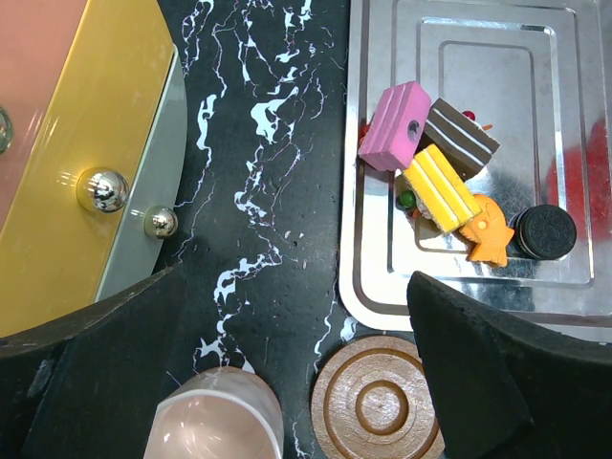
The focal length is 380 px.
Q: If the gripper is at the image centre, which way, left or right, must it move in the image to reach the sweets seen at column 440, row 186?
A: right
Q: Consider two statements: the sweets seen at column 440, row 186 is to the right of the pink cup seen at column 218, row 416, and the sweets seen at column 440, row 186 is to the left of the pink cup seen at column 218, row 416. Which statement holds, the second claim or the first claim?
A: the first claim
